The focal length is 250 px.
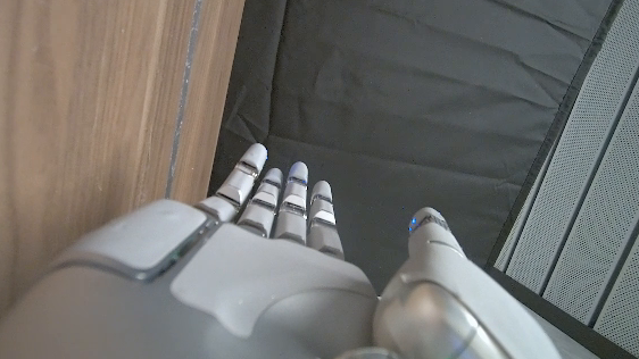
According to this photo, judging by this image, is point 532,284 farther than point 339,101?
Yes

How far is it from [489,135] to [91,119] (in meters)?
0.772

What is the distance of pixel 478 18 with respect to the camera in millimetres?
583

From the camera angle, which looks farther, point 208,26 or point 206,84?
point 206,84

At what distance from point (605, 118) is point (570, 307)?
74.5 cm

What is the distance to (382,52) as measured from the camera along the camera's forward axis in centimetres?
56.4

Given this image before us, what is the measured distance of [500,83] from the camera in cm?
63.2

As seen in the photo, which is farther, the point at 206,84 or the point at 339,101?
the point at 339,101

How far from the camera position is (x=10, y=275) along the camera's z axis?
0.114 meters

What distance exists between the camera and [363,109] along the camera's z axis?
23.10 inches

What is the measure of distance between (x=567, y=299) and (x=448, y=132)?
1.092 metres

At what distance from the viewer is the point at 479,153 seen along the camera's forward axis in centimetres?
67.0

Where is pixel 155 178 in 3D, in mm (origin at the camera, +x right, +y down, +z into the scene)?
(-170, 0, 255)

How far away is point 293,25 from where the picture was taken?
52.0cm

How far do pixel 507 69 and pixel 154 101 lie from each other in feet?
2.447

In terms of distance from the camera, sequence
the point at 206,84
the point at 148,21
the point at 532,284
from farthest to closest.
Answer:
1. the point at 532,284
2. the point at 206,84
3. the point at 148,21

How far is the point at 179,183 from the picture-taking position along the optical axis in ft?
1.096

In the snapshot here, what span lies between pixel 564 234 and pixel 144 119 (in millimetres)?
1576

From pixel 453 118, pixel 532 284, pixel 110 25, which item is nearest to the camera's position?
pixel 110 25

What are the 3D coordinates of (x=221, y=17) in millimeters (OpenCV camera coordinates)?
(-140, -213, 357)

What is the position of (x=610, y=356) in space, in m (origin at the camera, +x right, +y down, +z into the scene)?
(1.131, 0.638, 1.018)

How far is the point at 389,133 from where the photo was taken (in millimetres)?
611

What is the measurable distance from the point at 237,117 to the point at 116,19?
1.312 feet
